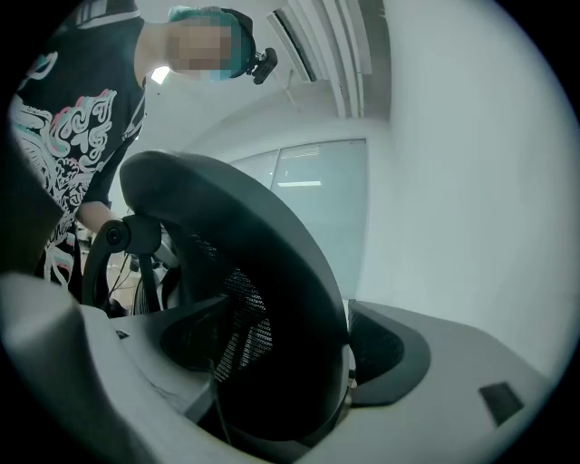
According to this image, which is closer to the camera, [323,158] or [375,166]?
[375,166]

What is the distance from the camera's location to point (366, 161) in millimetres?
1172

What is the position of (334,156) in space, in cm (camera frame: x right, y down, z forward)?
(48.5, -82.0, 133.1)

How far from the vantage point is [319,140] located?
1439 mm

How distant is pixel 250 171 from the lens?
1873 mm

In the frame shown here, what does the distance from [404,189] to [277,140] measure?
1.704 metres

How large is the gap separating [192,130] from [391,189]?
435.5cm

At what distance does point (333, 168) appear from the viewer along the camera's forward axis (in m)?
1.318

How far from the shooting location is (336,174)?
1293 millimetres

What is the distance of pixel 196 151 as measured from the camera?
3125 mm

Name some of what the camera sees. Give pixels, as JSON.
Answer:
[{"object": "backrest", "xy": [254, 263]}]

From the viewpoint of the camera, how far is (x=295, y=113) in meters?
1.681

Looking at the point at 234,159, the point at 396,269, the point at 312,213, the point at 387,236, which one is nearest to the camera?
the point at 396,269

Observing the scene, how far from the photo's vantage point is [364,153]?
3.898 feet

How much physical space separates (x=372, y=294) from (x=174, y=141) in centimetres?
550.5

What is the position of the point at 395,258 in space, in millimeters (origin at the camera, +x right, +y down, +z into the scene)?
(849, 213, 933)

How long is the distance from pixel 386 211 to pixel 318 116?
5.000 feet
